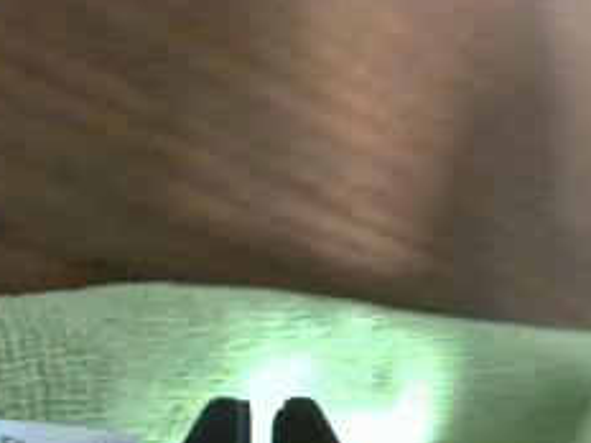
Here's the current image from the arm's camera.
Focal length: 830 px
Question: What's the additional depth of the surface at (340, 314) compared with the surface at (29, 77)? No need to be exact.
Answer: 4 cm.

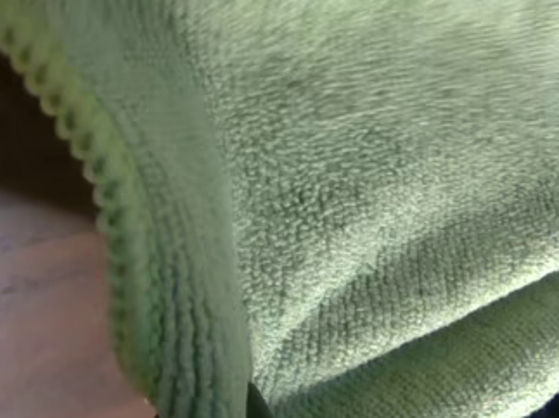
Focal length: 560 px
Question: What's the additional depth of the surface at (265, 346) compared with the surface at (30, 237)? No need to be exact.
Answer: 4 cm.

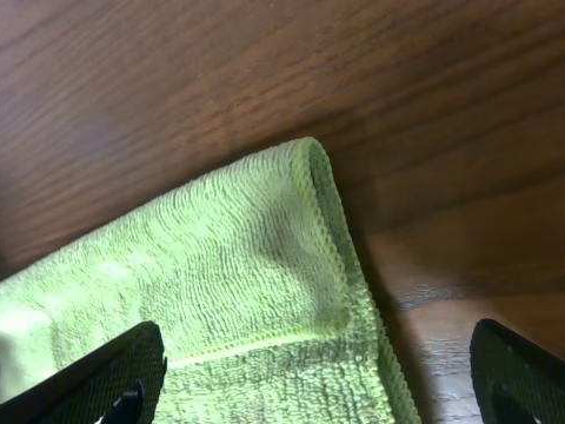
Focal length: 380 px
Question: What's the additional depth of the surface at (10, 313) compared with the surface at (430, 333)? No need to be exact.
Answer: 10 cm.

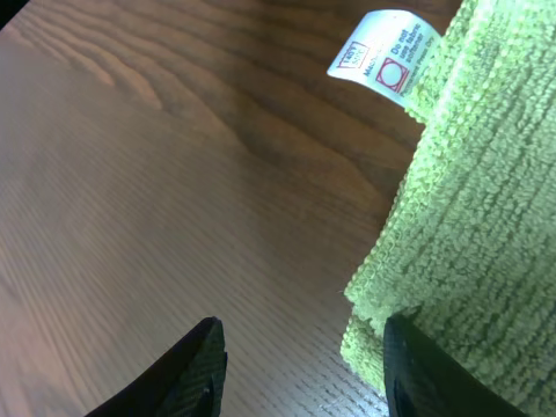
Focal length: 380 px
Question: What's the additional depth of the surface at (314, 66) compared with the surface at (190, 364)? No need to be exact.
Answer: 9 cm.

